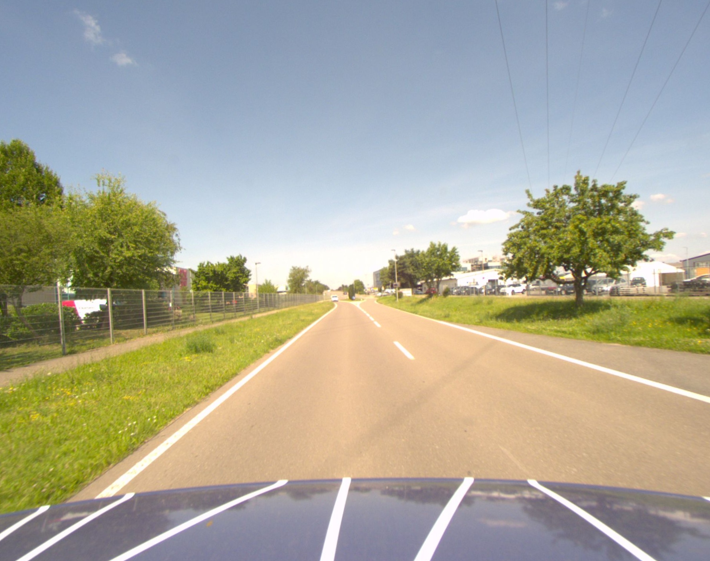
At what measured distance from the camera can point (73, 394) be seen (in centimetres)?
628

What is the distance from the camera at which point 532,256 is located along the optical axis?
15.1 meters

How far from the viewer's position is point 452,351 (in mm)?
10107

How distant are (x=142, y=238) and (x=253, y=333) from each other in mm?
7535

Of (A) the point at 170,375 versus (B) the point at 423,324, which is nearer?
(A) the point at 170,375

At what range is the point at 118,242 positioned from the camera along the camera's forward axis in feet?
52.7

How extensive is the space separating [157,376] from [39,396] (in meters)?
2.04

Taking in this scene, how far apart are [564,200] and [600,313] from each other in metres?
5.09

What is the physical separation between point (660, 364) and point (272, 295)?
37028 mm

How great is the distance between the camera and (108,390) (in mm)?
6590

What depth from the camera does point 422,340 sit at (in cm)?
1256

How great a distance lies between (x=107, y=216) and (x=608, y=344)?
19.9 meters

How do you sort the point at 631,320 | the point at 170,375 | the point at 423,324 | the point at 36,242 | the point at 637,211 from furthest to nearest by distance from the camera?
the point at 423,324 → the point at 637,211 → the point at 631,320 → the point at 36,242 → the point at 170,375

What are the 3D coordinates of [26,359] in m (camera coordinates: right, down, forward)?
(-10.04, 2.40, 10.66)

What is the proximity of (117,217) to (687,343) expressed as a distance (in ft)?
68.9

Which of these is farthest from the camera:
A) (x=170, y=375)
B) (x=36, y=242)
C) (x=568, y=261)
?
(x=568, y=261)

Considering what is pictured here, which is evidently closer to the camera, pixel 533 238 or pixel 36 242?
pixel 36 242

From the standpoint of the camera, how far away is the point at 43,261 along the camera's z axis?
1156 cm

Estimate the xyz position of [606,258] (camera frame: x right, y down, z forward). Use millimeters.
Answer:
(8849, -741, 13043)

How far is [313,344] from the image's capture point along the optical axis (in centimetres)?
1220

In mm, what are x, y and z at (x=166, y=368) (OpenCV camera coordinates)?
(-4517, 2120, 8447)

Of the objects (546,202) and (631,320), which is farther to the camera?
(546,202)

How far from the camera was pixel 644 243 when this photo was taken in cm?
1264
